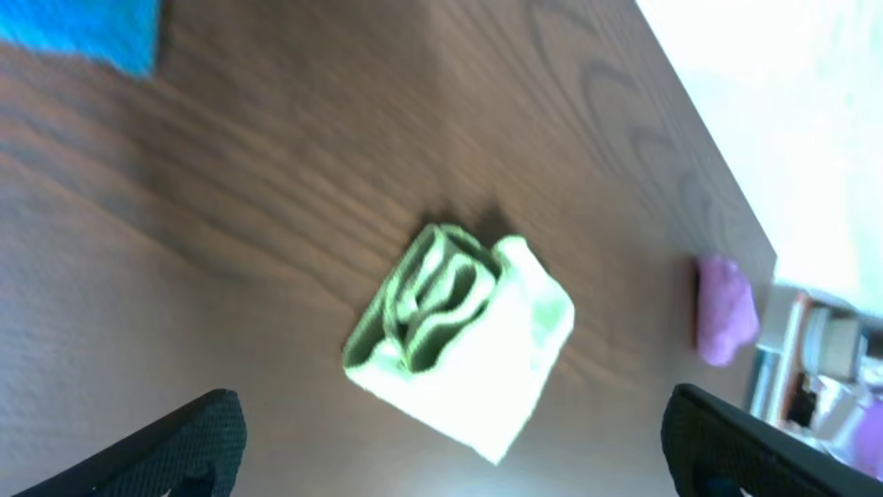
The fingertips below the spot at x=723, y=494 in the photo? No.
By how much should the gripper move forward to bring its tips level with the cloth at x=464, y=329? I'd say 5.1in.
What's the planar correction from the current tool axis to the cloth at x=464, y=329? You'd move 0.4in right and 2.9in down.
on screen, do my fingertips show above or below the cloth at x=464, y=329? The fingertips appear below the cloth at x=464, y=329 in the picture.
